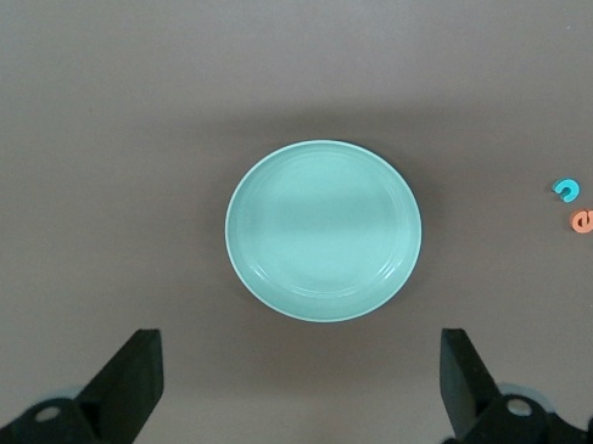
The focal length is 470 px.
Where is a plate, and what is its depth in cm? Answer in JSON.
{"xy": [324, 219], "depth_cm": 49.1}
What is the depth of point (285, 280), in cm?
50.4
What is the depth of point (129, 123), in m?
0.47
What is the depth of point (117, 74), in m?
0.46
